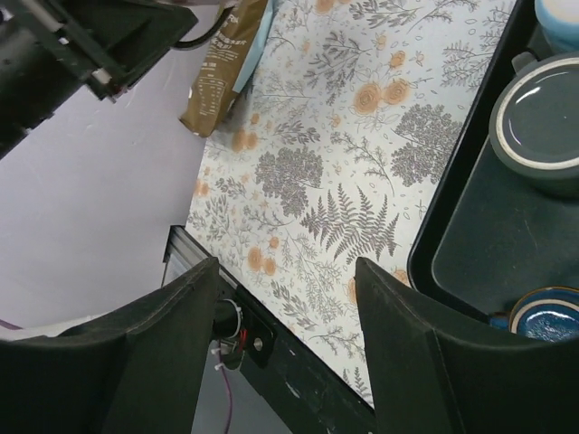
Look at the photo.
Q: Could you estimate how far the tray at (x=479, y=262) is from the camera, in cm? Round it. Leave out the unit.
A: 33
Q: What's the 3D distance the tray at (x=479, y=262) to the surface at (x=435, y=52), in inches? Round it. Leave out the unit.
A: 9
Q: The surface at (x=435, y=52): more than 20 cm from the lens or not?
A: Yes
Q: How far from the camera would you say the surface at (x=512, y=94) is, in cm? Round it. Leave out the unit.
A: 24
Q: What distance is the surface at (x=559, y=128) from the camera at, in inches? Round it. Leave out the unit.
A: 9
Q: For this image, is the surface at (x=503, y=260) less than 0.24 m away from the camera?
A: No
